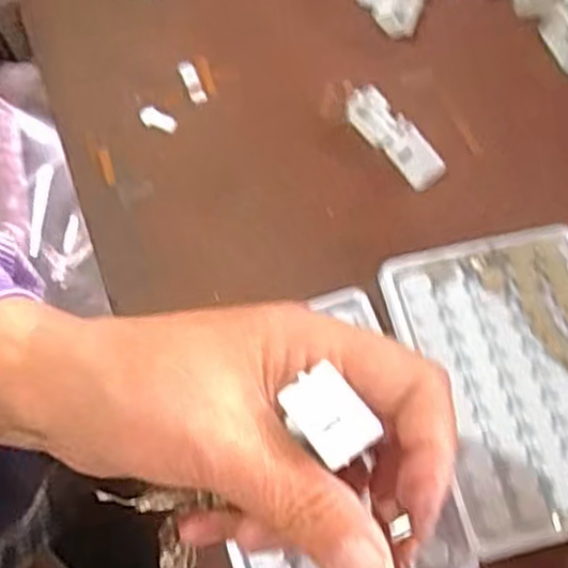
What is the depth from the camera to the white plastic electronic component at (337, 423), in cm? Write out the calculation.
Edges: (297, 374), (364, 456)
Real size across the line of sight ≈ 3.1 cm
Size in pixels = √((364 - 297)² + (456 - 374)²) = 106 px
Focal length ≈ 790 px
Distance from the camera = focal length × real size / size in pixels = 790 × 3.1 / 106 = 23.1 cm
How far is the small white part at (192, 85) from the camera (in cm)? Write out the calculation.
Edges: (183, 61), (201, 104)
Real size across the line of sight ≈ 2.4 cm
Size in pixels = √((201 - 183)² + (104 - 61)²) = 47 px
Distance from the camera = focal length × real size / size in pixels = 790 × 2.4 / 47 = 40.3 cm
